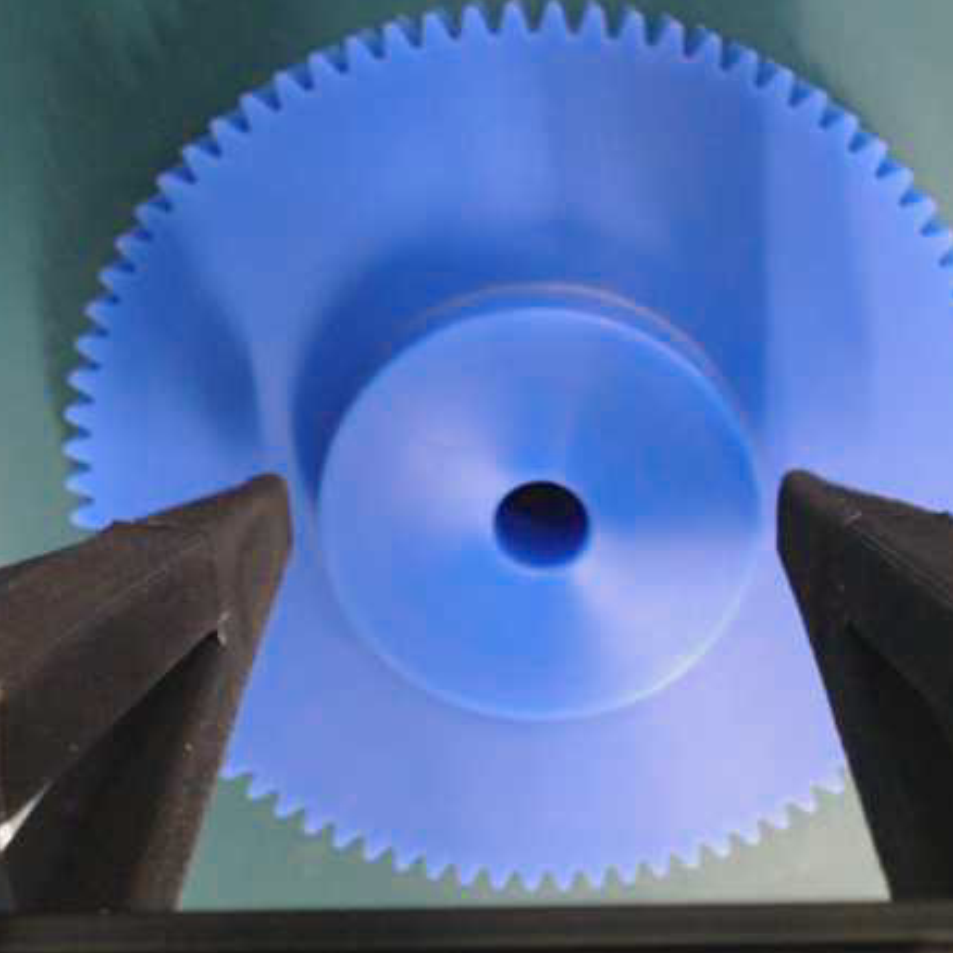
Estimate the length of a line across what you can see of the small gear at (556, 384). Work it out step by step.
True size ≈ 12.5 cm
Opposite edges: (301, 808), (754, 57)
Apparent size = √((754 − 301)² + (808 − 57)²) = 877 px
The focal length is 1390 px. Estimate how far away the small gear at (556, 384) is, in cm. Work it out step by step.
Depth = focal length × true size ÷ apparent size = 1390 × 12.5 ÷ 877 = 19.8 cm
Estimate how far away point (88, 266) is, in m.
0.196
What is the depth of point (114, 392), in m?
0.186
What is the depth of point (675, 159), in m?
0.174
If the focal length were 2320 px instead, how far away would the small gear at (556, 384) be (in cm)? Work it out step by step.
Depth = focal length × true size ÷ apparent size = 2320 × 12.5 ÷ 877 = 33.1 cm
